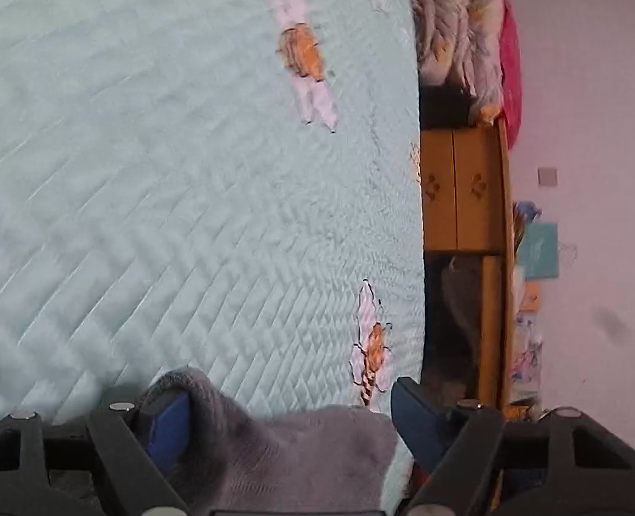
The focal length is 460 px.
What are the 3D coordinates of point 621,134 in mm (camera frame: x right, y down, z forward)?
(1385, -571, 1673)

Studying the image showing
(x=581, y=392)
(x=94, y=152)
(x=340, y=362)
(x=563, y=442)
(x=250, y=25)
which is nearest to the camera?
(x=563, y=442)

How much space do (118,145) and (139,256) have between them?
0.04 meters

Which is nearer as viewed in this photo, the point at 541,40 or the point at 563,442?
the point at 563,442

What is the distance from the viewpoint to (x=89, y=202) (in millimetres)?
141

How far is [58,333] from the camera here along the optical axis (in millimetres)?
127

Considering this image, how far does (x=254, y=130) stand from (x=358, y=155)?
0.23 metres

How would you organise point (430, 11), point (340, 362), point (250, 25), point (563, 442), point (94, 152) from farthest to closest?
point (430, 11)
point (340, 362)
point (250, 25)
point (94, 152)
point (563, 442)

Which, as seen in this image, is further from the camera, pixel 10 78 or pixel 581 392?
pixel 581 392

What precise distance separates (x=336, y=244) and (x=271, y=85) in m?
0.16

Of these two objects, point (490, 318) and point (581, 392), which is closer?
point (490, 318)

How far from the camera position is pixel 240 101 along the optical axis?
0.24 m

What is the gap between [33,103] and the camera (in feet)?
0.38

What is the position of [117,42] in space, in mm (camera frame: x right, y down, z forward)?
(-76, -84, 149)

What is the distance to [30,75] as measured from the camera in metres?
0.11

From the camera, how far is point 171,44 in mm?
181

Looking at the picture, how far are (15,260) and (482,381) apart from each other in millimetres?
1415

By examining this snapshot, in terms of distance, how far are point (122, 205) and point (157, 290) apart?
1.52 inches

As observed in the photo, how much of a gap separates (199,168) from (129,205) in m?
0.05

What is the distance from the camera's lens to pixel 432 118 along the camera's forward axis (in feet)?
4.72

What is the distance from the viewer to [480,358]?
1.34 m

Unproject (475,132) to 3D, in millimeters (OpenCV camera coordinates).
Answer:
(523, -415, 1401)

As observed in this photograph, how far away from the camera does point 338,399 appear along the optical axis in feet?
1.31
